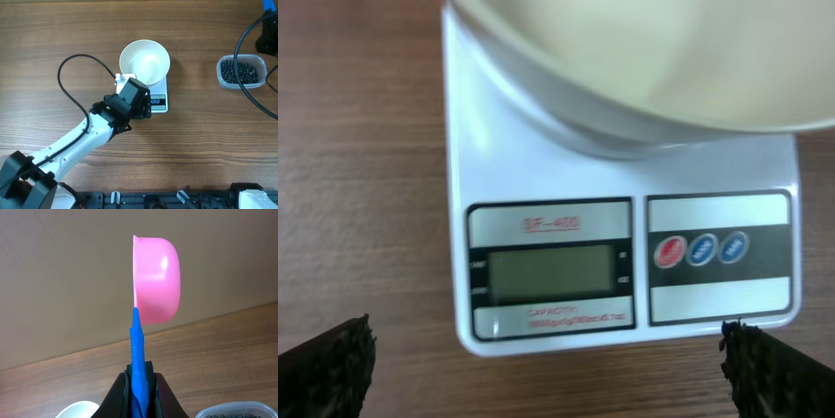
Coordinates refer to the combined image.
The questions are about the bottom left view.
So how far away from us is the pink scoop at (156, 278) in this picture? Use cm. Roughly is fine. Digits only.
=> 13
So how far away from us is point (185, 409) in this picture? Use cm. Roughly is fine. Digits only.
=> 46
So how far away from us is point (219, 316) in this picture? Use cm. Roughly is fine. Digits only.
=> 61
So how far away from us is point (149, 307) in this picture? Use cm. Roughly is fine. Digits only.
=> 14
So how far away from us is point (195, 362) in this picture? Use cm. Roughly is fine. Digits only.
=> 53
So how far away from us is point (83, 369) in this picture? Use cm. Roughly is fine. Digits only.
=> 66
